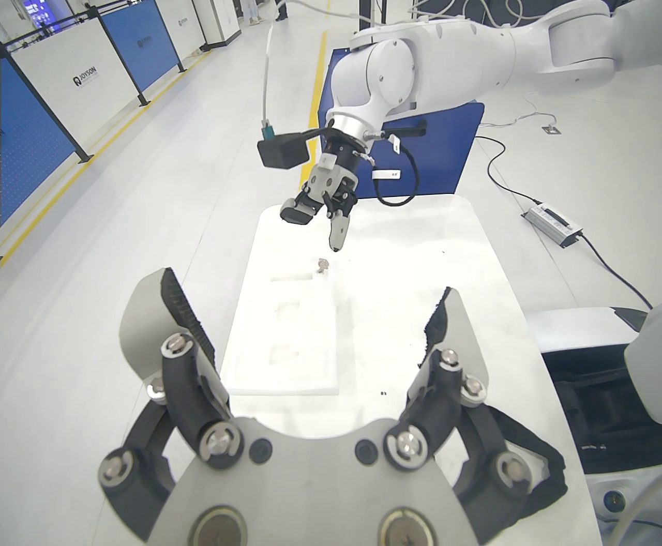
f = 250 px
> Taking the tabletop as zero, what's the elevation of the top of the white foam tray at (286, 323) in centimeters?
It reaches 4.0 centimeters.
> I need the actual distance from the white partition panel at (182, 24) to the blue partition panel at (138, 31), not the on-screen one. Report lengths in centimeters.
That's roughly 138.6 centimeters.
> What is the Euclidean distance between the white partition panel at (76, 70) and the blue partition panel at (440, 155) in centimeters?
I'd say 392.8 centimeters.
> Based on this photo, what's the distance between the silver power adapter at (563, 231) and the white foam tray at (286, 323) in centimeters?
My estimate is 157.2 centimeters.
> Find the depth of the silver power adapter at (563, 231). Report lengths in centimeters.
About 121.7 centimeters from the camera.
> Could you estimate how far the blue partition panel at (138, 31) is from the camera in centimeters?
The blue partition panel at (138, 31) sits about 308.8 centimeters away.
